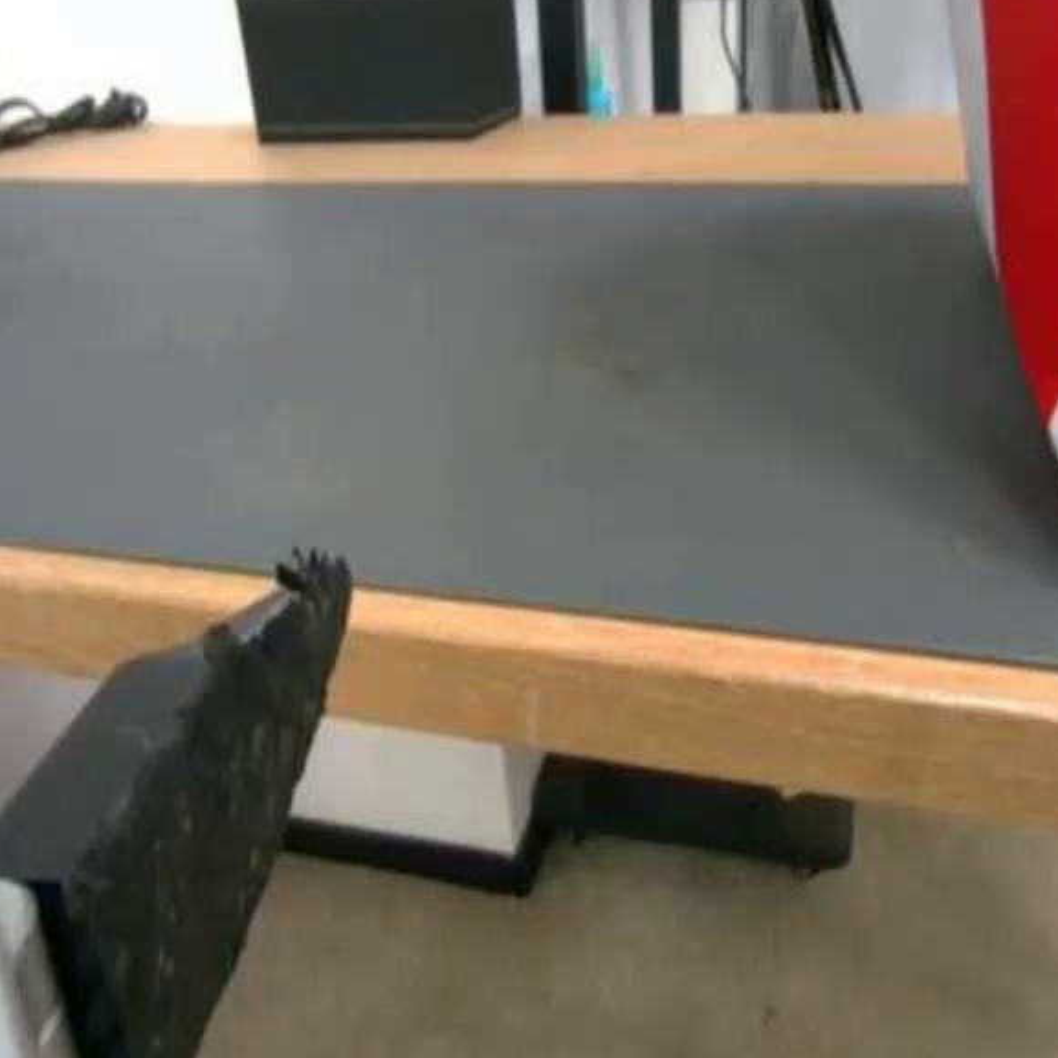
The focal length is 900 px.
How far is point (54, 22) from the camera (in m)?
0.93
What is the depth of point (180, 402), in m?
0.34
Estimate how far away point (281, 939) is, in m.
1.19
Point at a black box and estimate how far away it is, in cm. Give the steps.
Location: (396, 52)
Edges: (247, 66), (516, 48)
Size in pixels = √((516 − 247)² + (66 − 48)²) = 270 px
True size ≈ 22.4 cm
Depth = focal length × true size ÷ size in pixels = 900 × 22.4 ÷ 270 = 74.7 cm
